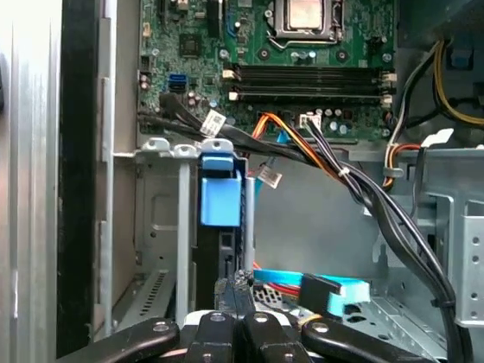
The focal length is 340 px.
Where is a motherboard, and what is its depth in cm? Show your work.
Pixel: (252, 32)
Edge pixels: (140, 43), (394, 46)
Span in the image = √((394 - 140)² + (46 - 43)²) = 254 px
True span ≈ 24.5 cm
Depth = focal length · true span / span in the image = 340 · 24.5 / 254 = 32.8 cm
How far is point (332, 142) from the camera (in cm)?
33.5
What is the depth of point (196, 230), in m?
0.195
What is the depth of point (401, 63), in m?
0.337
